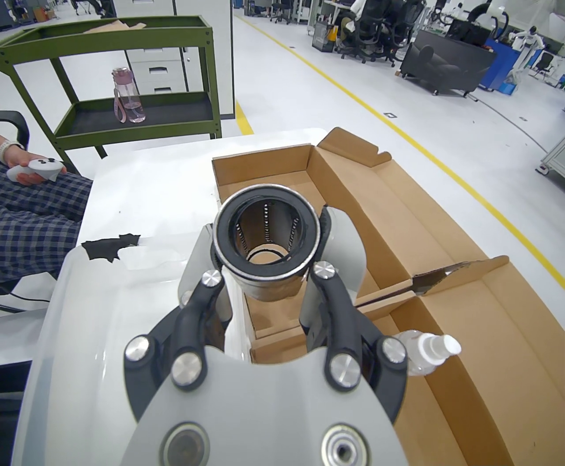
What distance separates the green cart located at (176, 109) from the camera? 105.4 cm
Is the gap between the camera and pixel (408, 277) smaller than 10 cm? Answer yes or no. no
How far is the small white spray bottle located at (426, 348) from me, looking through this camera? 17.0 cm
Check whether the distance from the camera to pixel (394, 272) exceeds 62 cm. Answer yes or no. no
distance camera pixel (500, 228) 125.4 cm
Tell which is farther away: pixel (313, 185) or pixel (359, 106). pixel (359, 106)
